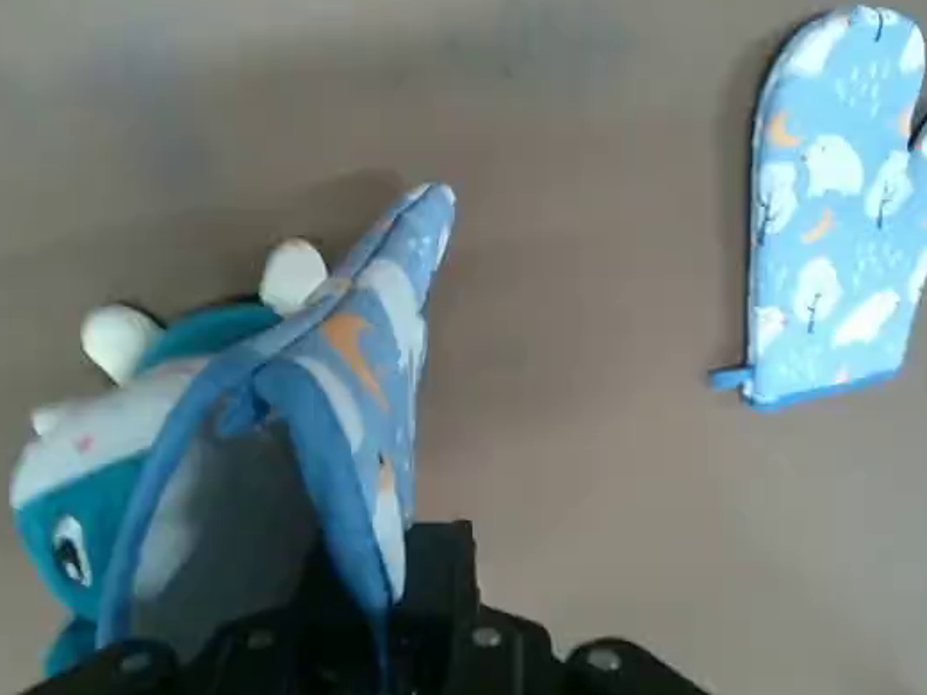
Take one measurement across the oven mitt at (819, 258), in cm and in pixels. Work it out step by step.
True size ~ 25.6 cm
Edges: (763, 408), (911, 20)
Size in pixels = sqrt((911 - 763)**2 + (408 - 20)**2) = 415 px
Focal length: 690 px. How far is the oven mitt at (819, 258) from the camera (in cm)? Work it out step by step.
Distance = focal length * true size / size in pixels = 690 * 25.6 / 415 = 42.6 cm
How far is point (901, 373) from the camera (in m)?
0.539
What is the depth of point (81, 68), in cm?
32.3
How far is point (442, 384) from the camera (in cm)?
44.8
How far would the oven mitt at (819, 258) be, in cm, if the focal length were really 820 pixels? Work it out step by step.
Distance = focal length * true size / size in pixels = 820 * 25.6 / 415 = 50.6 cm
